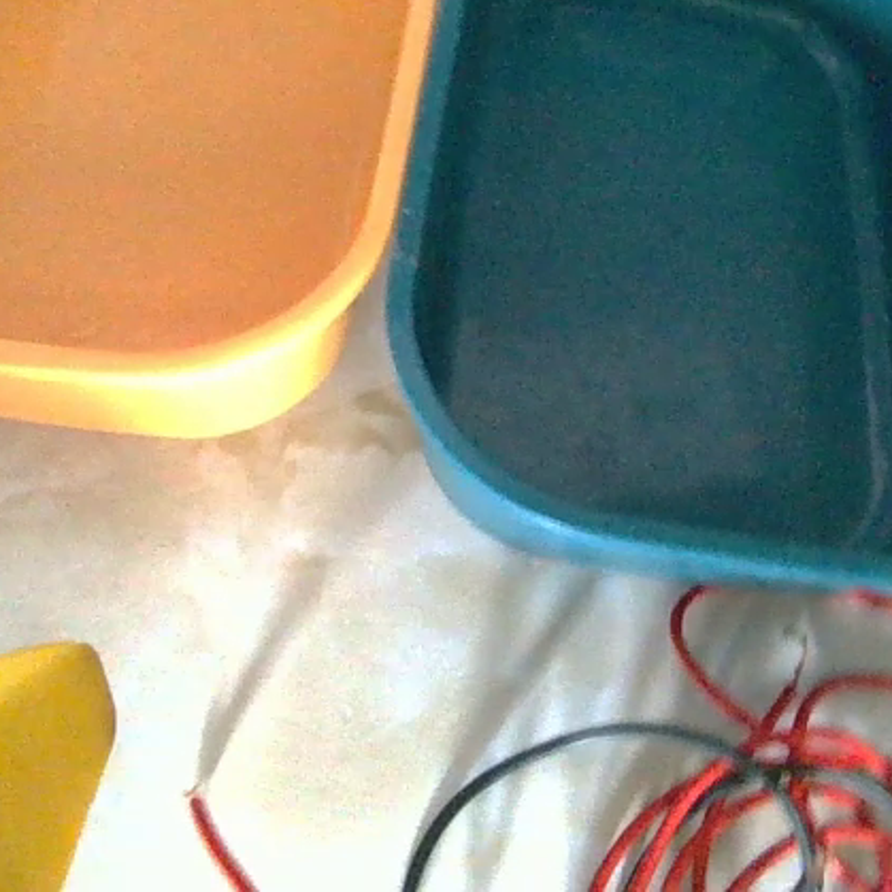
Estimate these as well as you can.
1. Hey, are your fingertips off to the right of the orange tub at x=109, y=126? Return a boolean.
True
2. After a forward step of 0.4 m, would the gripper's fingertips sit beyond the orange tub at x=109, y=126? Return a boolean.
True
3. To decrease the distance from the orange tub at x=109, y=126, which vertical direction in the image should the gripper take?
Up.
